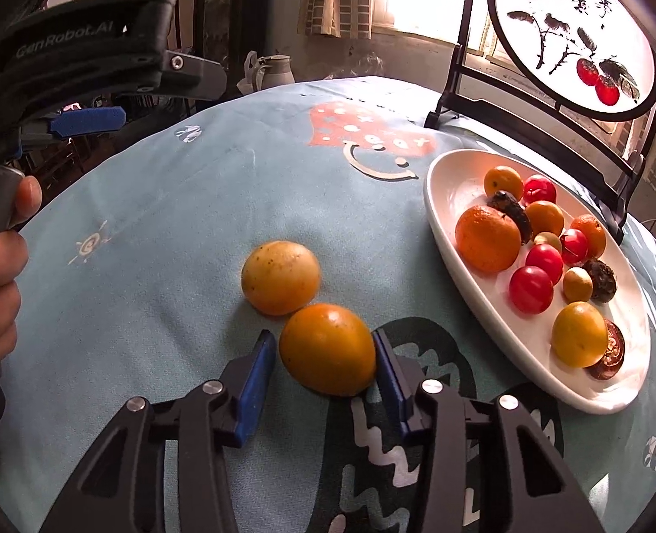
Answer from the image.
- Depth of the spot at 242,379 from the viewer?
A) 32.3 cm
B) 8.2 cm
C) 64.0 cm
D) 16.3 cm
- B) 8.2 cm
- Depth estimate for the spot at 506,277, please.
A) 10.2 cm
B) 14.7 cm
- B) 14.7 cm
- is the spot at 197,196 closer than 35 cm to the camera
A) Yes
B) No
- A) Yes
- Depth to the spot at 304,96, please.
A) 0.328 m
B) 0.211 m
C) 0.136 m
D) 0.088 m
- A) 0.328 m
